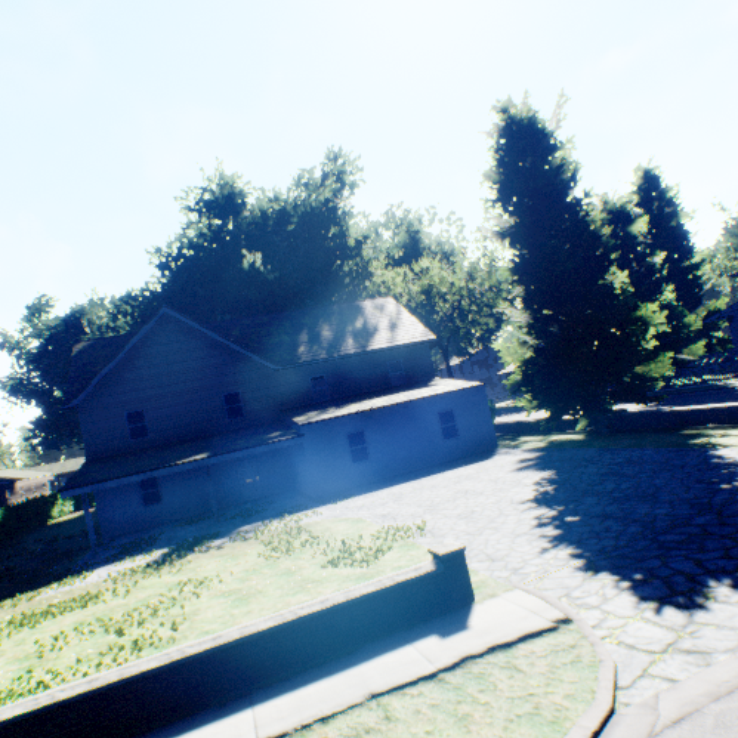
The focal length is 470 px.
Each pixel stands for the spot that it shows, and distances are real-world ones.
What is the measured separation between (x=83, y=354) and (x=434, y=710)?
94.2ft

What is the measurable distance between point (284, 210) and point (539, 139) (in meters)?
28.5

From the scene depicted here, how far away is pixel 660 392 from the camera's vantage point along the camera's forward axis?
114 feet

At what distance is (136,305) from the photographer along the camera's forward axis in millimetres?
41179

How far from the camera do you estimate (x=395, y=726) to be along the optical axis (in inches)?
188

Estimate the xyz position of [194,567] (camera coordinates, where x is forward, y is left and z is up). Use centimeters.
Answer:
(1350, 517, -586)

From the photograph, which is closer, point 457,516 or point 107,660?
point 107,660

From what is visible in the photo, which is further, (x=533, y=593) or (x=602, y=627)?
(x=533, y=593)

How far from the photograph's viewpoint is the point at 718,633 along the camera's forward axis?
214 inches

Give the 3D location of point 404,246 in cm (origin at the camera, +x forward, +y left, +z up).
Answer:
(6488, -464, 1639)

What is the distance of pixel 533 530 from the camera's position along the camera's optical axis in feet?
34.5

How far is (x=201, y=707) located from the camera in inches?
230

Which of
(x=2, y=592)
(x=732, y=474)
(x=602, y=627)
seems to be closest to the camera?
(x=602, y=627)

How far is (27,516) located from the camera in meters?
35.0

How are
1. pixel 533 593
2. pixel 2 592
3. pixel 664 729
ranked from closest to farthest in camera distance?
pixel 664 729
pixel 533 593
pixel 2 592

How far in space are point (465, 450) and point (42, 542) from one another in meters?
25.1

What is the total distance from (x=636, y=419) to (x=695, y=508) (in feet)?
40.2

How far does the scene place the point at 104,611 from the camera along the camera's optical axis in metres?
11.1

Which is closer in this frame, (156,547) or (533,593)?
(533,593)

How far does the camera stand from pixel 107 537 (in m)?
22.9

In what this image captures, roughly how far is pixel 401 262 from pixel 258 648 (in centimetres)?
6290

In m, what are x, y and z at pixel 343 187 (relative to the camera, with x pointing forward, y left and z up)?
(43.06, 2.34, 16.14)

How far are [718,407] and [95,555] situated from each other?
2484 cm
